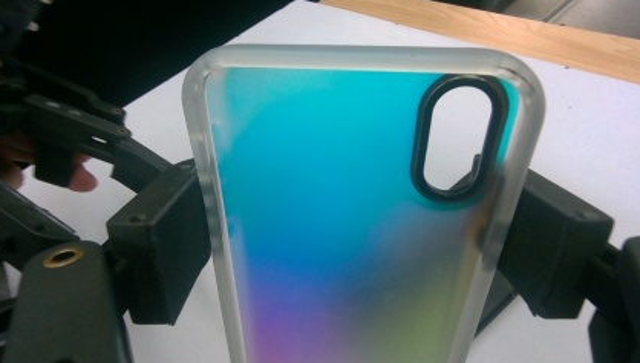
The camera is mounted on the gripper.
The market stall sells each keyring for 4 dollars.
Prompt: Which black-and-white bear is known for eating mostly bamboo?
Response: The giant panda

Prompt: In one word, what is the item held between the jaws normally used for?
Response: Protection

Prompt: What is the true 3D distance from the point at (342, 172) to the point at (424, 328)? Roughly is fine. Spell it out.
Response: six centimetres

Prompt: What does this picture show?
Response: A gripper is holding a translucent, colourful phone case above a white surface.

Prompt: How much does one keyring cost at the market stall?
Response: 4 dollars

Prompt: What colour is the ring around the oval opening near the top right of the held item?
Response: The ring is black.

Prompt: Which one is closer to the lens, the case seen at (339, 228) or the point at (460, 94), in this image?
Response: the case seen at (339, 228)

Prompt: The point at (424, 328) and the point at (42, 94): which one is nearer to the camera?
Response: the point at (424, 328)

